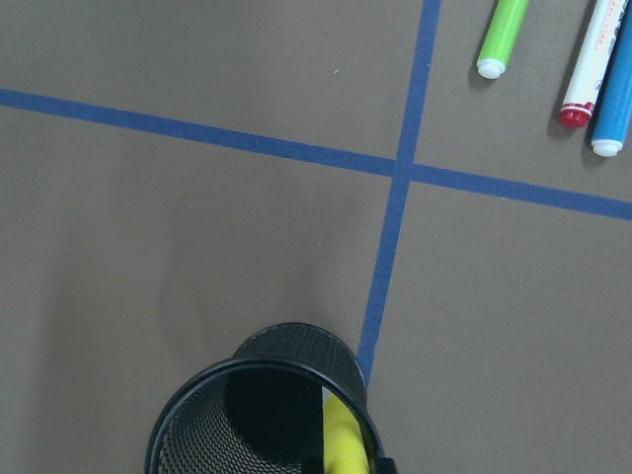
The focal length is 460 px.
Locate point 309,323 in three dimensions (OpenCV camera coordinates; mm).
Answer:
(-4, 49, 264)

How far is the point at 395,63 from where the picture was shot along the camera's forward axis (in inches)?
10.33

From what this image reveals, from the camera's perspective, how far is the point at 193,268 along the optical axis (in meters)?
0.269

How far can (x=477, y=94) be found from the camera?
0.260 m

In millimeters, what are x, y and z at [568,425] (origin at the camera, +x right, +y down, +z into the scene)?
(141, 104, 254)

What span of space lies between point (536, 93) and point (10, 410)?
0.361 metres

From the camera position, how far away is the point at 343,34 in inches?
10.41

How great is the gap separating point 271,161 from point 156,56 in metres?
0.093

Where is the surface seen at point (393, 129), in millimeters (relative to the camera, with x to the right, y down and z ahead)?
(44, -62, 262)

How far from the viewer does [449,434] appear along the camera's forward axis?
0.848 ft

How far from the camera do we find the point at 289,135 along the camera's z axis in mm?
266

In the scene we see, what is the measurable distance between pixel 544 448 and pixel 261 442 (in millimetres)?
158

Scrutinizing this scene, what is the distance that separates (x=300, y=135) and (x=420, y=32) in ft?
0.296

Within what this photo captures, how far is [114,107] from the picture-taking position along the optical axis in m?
0.273

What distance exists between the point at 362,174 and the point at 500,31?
107 millimetres

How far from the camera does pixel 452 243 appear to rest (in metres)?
0.259

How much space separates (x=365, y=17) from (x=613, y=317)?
219 millimetres

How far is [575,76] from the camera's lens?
0.250 meters
